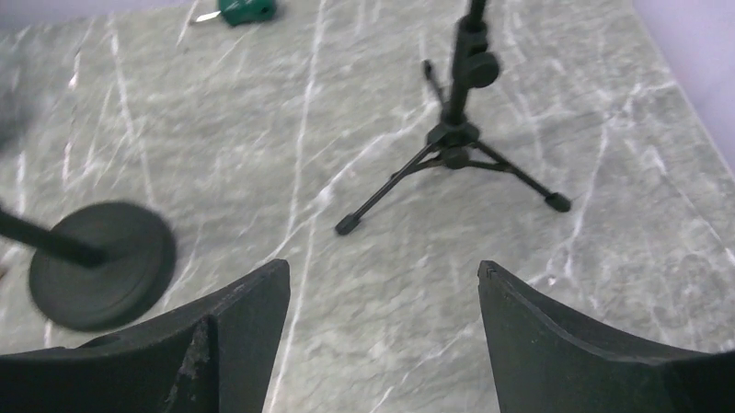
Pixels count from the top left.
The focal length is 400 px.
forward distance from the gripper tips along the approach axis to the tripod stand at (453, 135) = 160 millimetres
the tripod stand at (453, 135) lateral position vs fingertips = right: 48 millimetres
